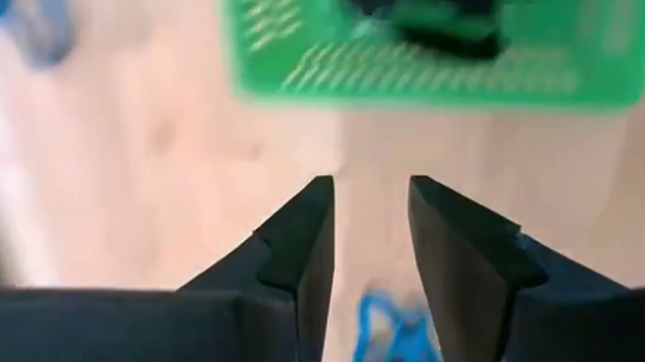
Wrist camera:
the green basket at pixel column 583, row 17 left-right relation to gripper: Right.
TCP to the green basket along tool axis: 3.8 in.
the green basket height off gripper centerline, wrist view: Up by 1.3 in.
